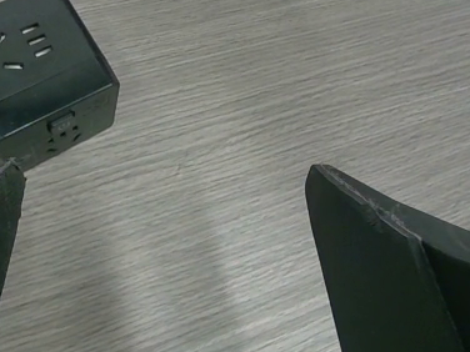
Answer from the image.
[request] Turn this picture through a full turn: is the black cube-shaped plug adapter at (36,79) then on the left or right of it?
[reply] left
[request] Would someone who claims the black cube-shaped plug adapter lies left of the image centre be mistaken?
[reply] no
